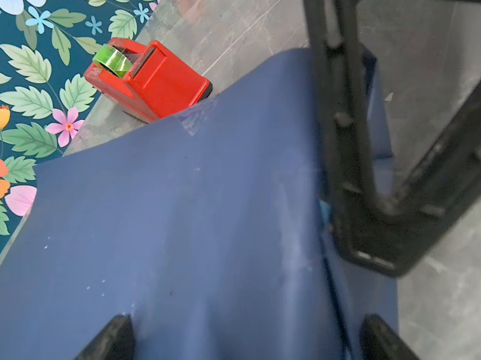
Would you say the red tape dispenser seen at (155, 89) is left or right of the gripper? left
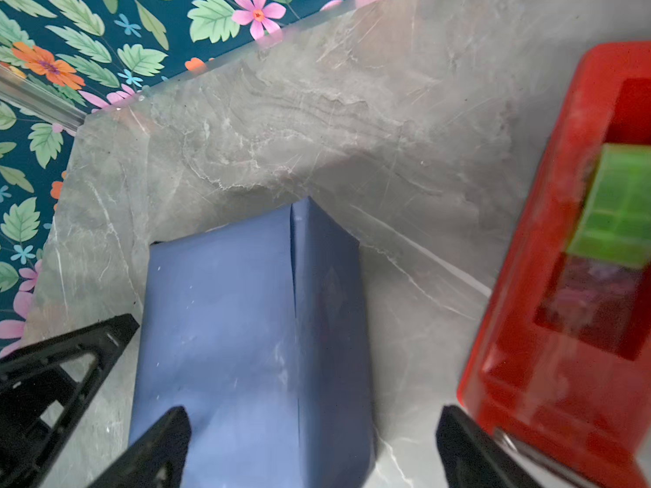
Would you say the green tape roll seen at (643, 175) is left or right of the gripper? right
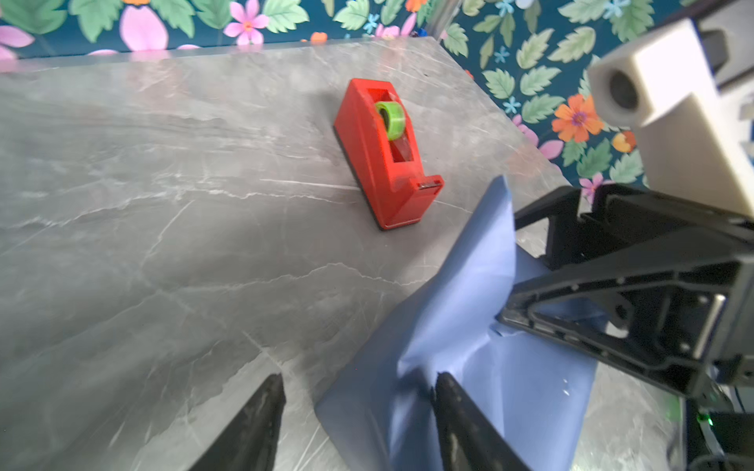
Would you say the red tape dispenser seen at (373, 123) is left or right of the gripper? right
